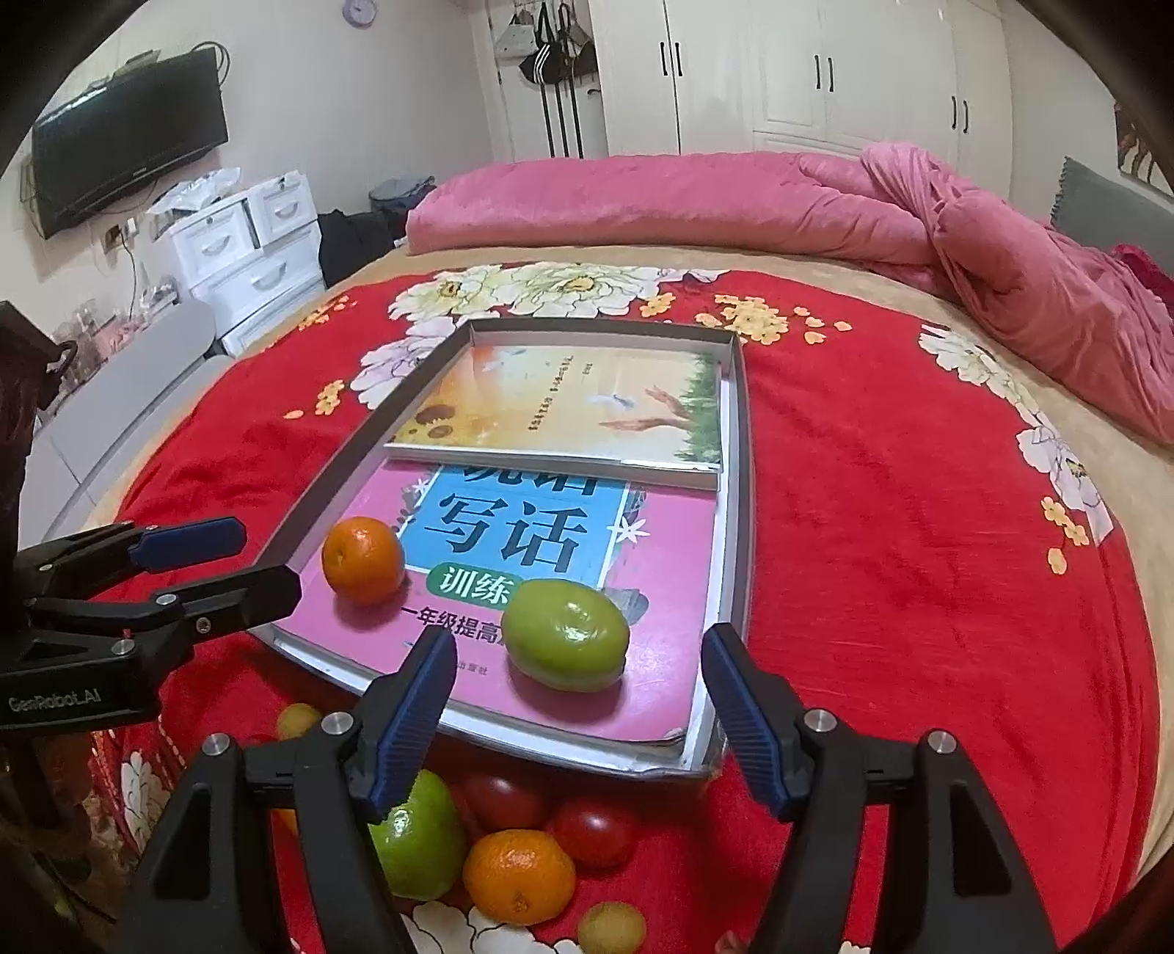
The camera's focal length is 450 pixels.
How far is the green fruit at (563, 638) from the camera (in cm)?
16.1
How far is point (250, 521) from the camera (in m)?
0.263
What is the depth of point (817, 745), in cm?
6.6
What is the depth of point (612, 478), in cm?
24.5
